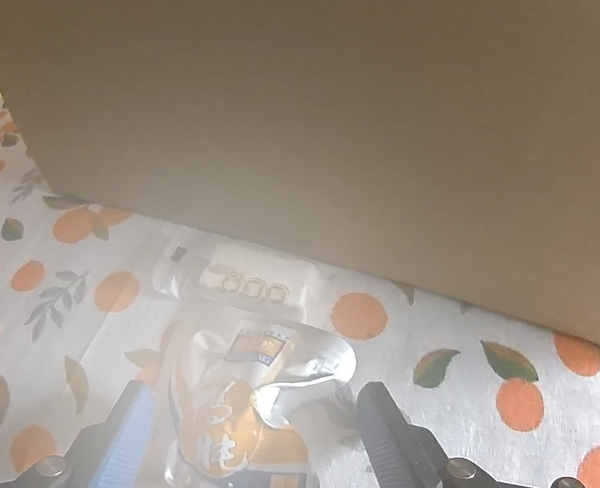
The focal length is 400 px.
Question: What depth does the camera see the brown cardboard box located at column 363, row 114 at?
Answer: Around 101mm.

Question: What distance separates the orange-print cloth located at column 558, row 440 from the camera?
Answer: Around 108mm.

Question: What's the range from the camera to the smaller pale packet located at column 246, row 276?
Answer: Around 135mm.

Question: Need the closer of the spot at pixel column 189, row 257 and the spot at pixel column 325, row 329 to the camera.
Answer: The spot at pixel column 325, row 329.

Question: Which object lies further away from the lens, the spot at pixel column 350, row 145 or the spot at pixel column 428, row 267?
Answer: The spot at pixel column 428, row 267.

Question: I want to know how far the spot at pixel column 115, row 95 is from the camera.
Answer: Around 122mm.

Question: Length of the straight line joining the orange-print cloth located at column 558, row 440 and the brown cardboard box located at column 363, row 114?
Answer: Around 126mm.

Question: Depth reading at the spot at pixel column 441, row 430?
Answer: Around 114mm.

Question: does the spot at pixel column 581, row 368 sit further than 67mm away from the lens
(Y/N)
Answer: Y.

